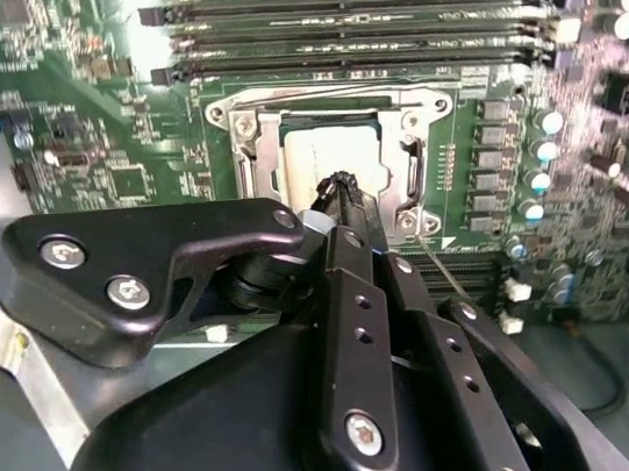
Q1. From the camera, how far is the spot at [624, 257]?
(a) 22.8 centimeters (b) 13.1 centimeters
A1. a

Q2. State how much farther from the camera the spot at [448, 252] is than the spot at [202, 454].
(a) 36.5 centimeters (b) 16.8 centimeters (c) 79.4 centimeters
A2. b

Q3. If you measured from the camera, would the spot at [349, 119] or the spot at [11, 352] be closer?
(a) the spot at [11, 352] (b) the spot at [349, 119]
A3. a

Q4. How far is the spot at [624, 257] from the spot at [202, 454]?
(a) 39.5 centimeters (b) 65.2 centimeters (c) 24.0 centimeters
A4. c

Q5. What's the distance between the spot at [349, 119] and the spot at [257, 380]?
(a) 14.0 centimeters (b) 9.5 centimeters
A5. a

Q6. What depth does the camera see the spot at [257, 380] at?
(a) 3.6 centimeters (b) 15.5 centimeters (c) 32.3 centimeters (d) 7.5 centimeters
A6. d

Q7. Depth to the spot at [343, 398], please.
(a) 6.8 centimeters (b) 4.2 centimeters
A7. a

